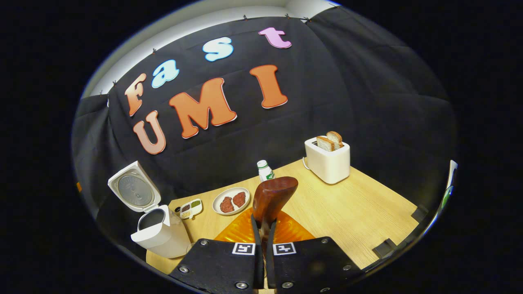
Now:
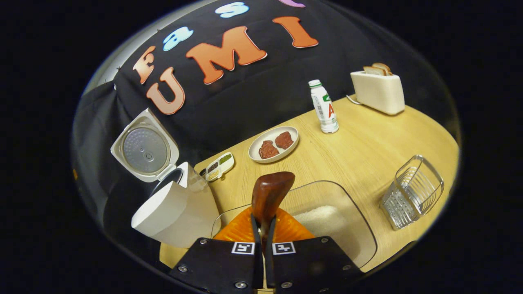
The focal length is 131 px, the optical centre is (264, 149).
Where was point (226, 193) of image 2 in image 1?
[195, 229]
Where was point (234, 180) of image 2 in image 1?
[201, 222]
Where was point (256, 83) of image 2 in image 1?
[224, 143]
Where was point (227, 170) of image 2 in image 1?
[197, 213]
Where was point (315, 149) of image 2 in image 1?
hidden
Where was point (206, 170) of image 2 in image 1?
[180, 208]
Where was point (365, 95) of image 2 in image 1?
[313, 164]
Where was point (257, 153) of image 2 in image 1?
[219, 206]
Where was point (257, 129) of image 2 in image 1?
[222, 181]
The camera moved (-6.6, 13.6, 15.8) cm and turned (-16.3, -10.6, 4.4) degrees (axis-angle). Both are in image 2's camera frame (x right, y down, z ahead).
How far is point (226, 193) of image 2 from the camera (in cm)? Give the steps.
In image 1: (195, 229)
Lens distortion: too large to triangulate
Depth by eye ≈ 39.6 cm
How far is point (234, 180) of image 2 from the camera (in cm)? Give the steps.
In image 1: (201, 222)
Lens distortion: too large to triangulate
Depth by eye ≈ 43.6 cm
